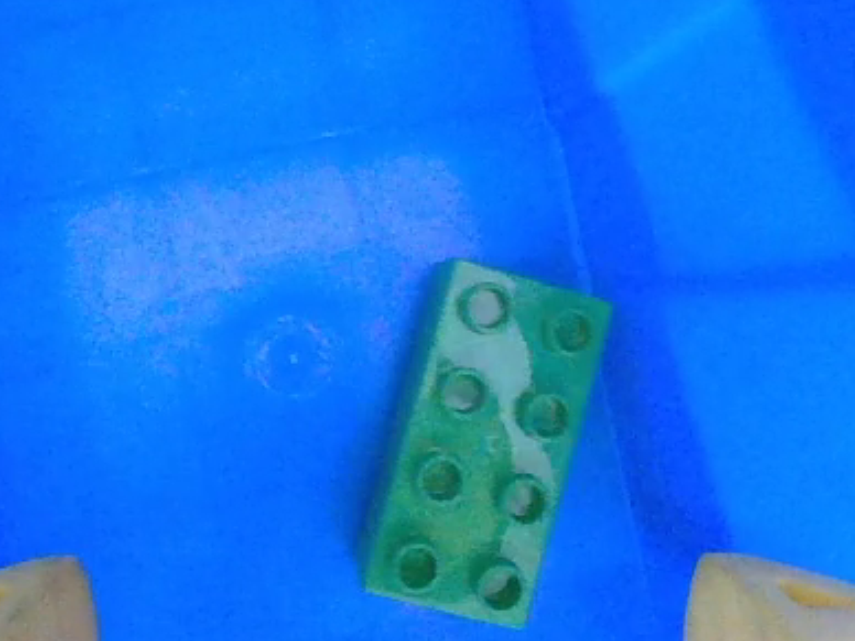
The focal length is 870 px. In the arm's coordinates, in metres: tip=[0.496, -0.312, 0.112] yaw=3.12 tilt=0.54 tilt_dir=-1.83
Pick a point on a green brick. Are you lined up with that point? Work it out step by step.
Green brick: pixel (510, 351)
Where the gripper would land: (335, 482)
Offset right in the picture ≈ 0.031 m
Offset up in the picture ≈ 0.026 m
Picture right, in the arm's axes = (cos(yaw), sin(yaw)) = (cos(3.12), sin(3.12)) = (-1.000, 0.022)
Picture up, in the arm's axes = (-sin(yaw), cos(yaw)) = (-0.022, -1.000)
Move = offset right · picture right + offset up · picture up = 0.031 · (-1.000, 0.022) + 0.026 · (-0.022, -1.000) = (-0.032, -0.025) m
Goal = tip + move = (0.496, -0.312) + (-0.032, -0.025) = (0.464, -0.337) m
Length of the move = √((-0.032)² + (-0.025)²) = 0.041 m
Lined up (within 0.02 m)? 0.041 ≥ 0.02, so no
